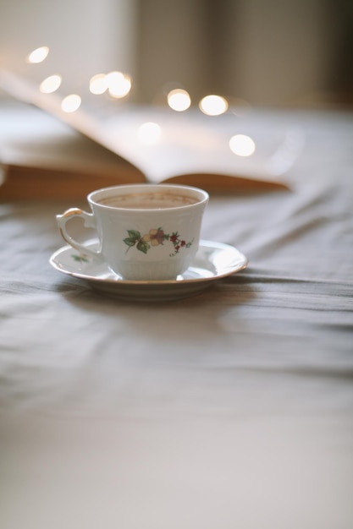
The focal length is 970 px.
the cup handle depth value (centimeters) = 72.7
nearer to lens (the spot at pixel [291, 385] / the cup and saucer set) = spot at pixel [291, 385]
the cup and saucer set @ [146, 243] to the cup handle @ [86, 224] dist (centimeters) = 6.6
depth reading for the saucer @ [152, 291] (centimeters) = 65.6
